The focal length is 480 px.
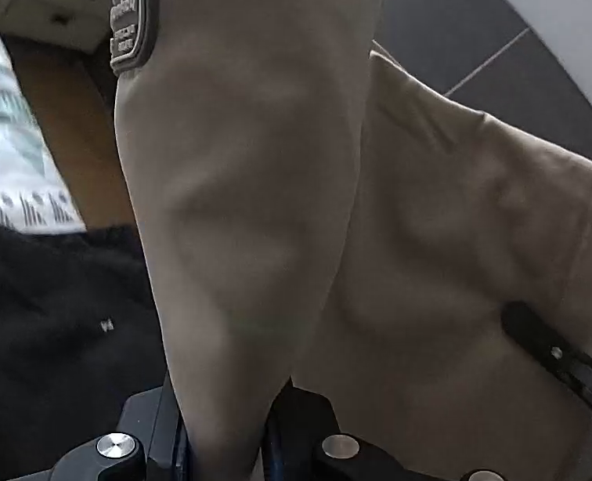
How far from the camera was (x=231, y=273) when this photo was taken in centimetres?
8.1

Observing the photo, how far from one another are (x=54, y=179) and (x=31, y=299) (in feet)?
0.93

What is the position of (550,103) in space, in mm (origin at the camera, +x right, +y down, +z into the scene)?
(615, -315, 1002)

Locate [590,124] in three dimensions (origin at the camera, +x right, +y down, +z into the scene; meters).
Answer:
(0.710, -0.262, 0.972)

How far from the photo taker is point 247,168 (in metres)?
0.08

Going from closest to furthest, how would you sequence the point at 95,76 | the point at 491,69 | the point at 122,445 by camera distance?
the point at 122,445 → the point at 491,69 → the point at 95,76

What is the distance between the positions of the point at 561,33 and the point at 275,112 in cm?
120.6

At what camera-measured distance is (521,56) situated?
1015 mm

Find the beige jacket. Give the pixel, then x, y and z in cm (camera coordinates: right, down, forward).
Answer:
(244, 59), at (-0.8, -3.2, 8.0)

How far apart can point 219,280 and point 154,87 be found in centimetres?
3.7

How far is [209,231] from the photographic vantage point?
82 mm

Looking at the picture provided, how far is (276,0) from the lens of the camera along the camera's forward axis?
0.267ft

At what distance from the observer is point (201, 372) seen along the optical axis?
0.08 m

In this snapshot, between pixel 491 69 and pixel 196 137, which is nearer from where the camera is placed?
pixel 196 137

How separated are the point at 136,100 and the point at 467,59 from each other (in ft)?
3.79

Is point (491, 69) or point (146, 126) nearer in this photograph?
point (146, 126)

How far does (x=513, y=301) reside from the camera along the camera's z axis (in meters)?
0.19

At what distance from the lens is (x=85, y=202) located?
1.18 meters
